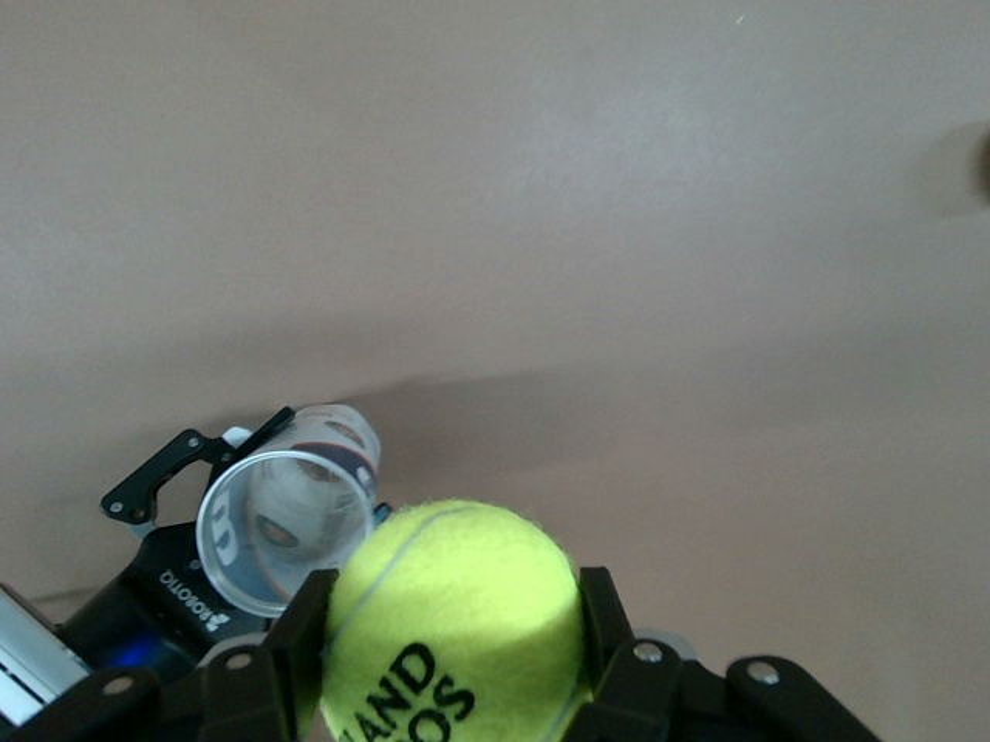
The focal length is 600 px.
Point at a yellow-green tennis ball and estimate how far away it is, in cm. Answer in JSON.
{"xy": [455, 633], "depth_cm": 11.8}
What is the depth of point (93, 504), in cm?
46.1
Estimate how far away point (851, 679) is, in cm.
55.7
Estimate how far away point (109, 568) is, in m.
0.473
